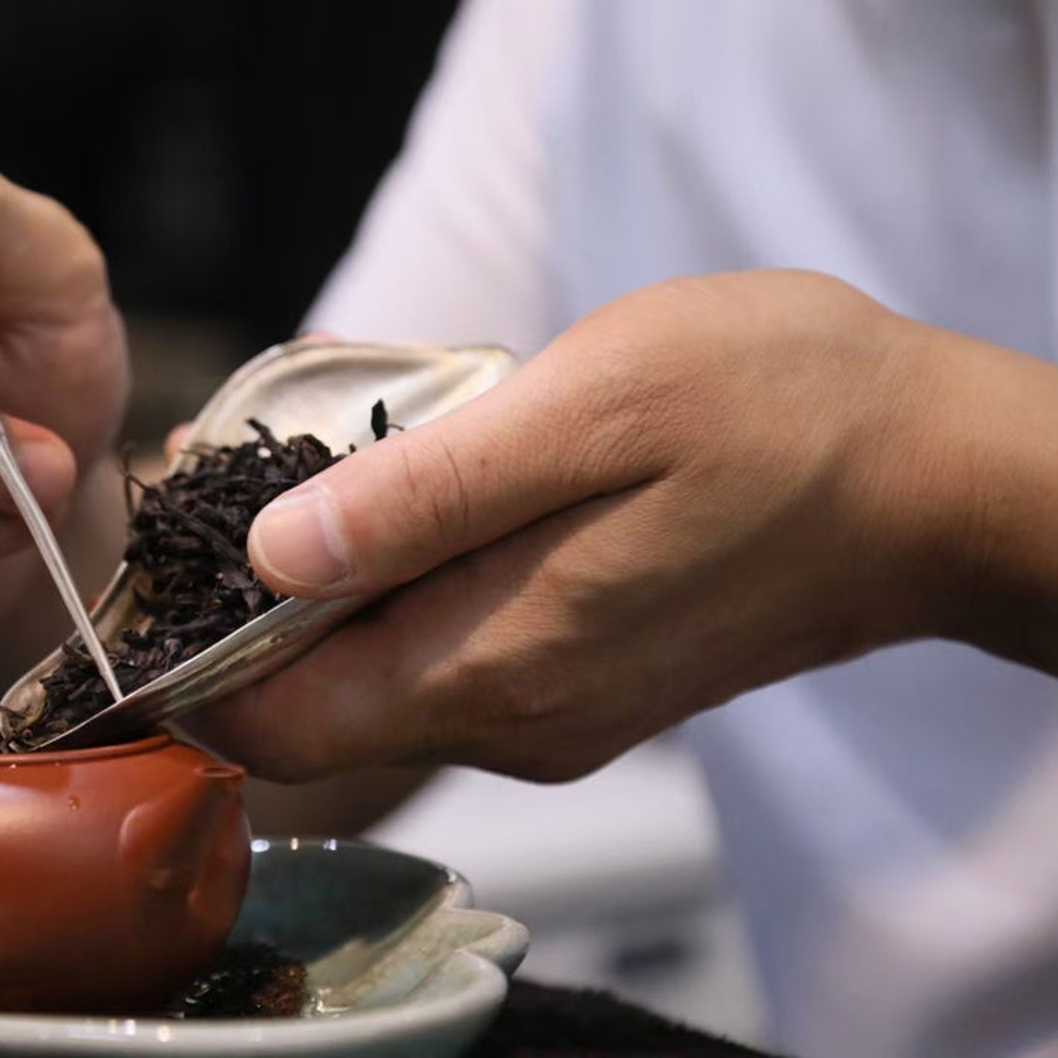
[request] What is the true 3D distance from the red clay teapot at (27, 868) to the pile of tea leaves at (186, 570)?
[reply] About 85 millimetres, straight-line.
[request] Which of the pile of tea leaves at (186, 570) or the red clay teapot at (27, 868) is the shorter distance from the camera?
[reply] Pretty sure it's the red clay teapot.
